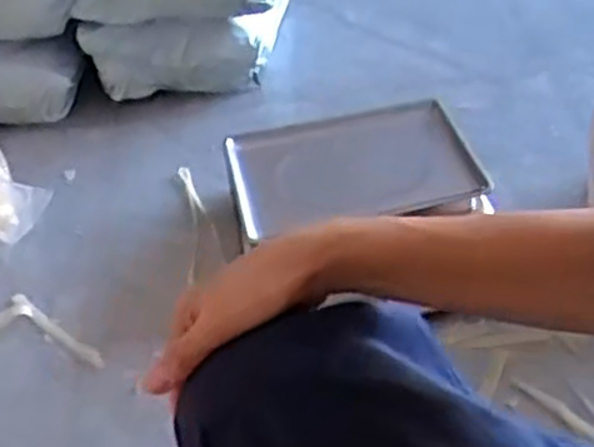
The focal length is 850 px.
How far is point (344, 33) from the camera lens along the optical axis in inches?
67.34

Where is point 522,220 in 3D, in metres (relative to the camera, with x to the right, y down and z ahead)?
(0.127, -0.001, 0.475)

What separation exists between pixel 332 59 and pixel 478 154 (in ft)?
1.542

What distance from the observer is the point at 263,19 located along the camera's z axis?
1434 millimetres

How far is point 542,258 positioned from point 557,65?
1.098 metres

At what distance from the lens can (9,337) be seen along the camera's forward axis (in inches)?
44.14

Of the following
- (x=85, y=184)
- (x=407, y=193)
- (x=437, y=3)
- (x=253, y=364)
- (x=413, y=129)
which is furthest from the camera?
(x=437, y=3)

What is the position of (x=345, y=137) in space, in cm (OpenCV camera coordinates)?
(7.2, -12.6, 123.7)

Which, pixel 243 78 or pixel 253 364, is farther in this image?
pixel 243 78

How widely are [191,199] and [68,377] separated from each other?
1.248 feet

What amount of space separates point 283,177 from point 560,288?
768mm

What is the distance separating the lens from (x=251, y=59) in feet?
4.911

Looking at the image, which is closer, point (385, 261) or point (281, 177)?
point (385, 261)

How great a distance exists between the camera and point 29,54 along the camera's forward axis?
1447 mm

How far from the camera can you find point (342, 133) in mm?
1242

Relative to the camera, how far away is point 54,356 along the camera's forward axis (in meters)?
1.097

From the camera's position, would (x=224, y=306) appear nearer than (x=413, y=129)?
Yes

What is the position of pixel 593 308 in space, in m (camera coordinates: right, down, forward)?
(0.165, 0.047, 0.468)

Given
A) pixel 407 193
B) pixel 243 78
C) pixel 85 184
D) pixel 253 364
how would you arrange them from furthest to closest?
pixel 243 78, pixel 85 184, pixel 407 193, pixel 253 364

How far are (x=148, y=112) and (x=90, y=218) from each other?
26.0 cm

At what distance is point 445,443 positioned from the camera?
479 millimetres

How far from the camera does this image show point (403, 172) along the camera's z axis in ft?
3.860

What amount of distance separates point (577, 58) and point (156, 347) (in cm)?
91.0
